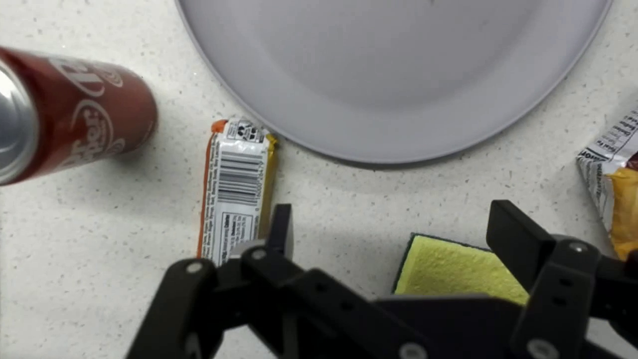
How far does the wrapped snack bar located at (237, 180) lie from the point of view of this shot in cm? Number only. 22.4
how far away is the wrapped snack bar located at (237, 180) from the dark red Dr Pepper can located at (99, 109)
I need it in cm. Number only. 8.1
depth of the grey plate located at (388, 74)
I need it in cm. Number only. 23.3
